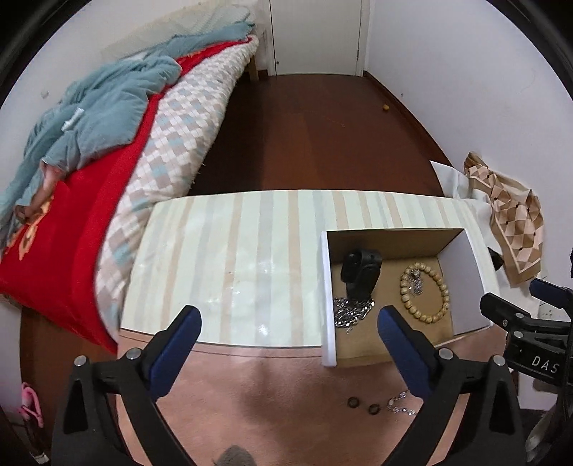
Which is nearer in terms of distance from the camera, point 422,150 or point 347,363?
point 347,363

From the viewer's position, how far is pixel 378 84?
141.2cm

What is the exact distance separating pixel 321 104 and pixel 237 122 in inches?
22.89

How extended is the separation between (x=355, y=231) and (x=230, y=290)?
0.153 metres

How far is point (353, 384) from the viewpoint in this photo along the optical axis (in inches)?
7.52

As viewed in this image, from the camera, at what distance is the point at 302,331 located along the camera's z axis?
0.223m

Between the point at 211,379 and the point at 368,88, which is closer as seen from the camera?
the point at 211,379

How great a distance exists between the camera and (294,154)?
1.013 meters

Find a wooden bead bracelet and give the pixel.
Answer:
(424, 292)

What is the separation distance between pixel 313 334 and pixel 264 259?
0.106 metres

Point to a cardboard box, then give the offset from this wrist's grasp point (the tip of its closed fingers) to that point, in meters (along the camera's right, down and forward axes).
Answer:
(327, 294), offset (0.032, 0.006, 0.041)

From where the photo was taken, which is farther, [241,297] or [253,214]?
[253,214]

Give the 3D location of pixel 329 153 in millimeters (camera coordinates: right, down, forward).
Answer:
(205, -448, 1013)

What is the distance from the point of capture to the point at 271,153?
40.22 inches

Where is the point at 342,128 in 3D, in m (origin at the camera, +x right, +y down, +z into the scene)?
(0.314, -0.663, 1.122)

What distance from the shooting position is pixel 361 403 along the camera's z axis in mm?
179

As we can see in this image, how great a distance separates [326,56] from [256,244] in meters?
2.137

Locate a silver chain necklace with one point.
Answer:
(401, 403)

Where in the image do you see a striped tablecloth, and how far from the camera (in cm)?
[233,258], 26.7 cm

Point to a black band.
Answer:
[360, 272]

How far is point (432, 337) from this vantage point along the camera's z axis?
0.204 m

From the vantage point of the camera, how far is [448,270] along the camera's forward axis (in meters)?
0.227
